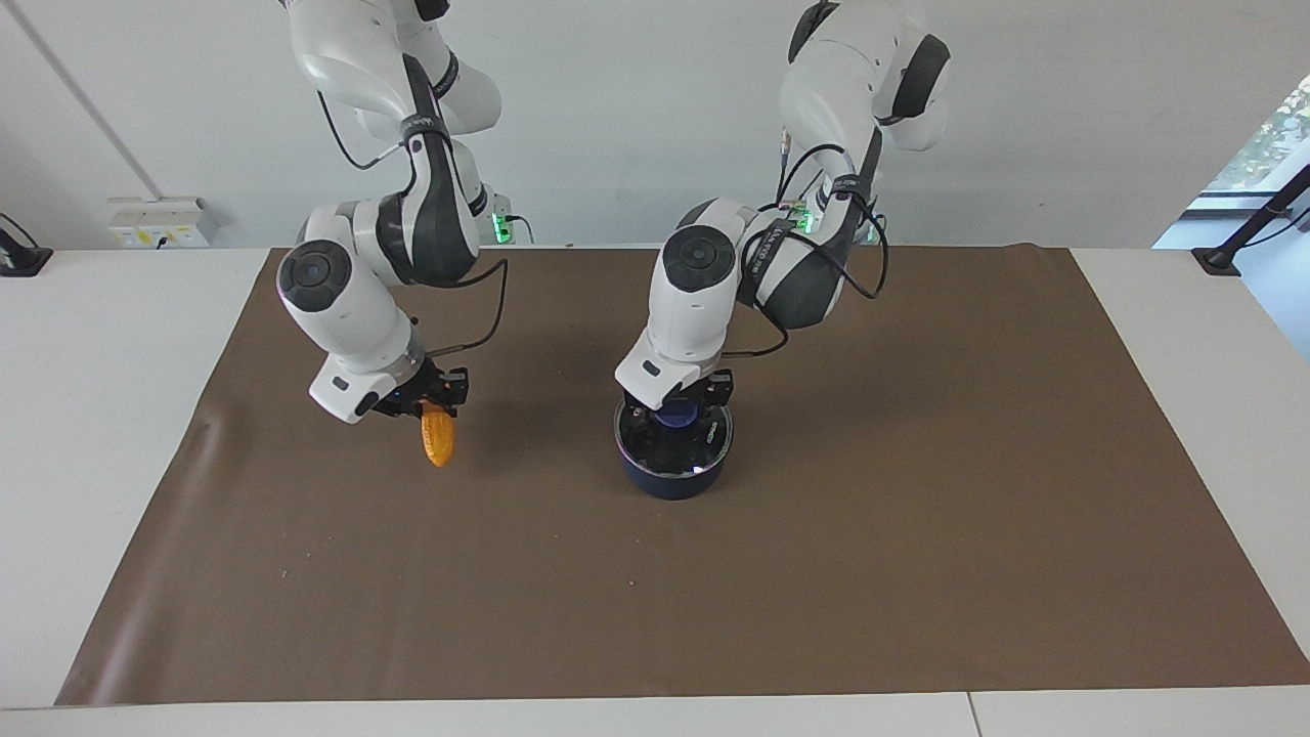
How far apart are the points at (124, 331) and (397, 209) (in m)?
0.808
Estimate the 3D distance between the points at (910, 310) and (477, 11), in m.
1.191
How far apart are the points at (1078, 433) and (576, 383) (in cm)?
82.2
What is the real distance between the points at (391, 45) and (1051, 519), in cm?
107.3
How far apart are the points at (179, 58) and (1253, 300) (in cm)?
241.3
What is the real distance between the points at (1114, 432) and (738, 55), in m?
1.182
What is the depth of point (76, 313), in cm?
111.1
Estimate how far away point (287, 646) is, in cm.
80.5
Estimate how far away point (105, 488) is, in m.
0.923
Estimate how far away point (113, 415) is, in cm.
99.4
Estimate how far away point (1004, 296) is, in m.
1.184
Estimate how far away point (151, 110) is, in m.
1.621
